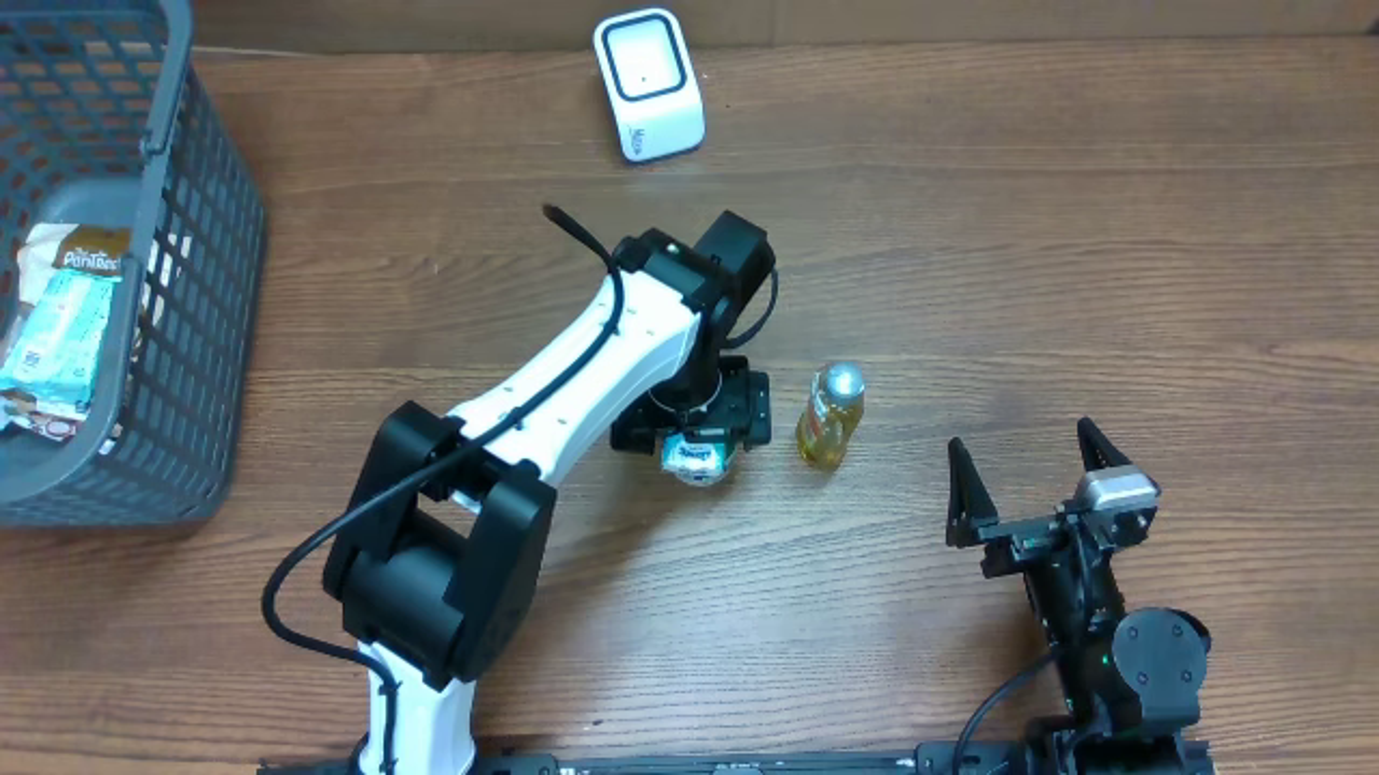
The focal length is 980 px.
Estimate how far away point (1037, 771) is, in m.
0.696
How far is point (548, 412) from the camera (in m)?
0.509
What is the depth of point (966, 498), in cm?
70.3
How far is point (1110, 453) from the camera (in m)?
0.720
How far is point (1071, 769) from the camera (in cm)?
63.9
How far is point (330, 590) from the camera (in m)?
0.505
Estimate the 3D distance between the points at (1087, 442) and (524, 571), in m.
0.466
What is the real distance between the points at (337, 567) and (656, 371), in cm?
21.3
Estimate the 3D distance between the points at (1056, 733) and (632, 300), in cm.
40.5
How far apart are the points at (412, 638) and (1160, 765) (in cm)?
47.7
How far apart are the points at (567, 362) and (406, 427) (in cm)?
9.9
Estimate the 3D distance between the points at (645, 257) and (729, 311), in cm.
6.5
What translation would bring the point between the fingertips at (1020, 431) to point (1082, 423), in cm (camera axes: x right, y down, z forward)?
4.8, -0.7, 0.0
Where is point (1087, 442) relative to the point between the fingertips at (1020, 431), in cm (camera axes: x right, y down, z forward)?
5.1, 0.8, 0.0
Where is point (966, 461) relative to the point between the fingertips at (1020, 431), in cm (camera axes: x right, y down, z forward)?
-4.8, 2.1, -2.4
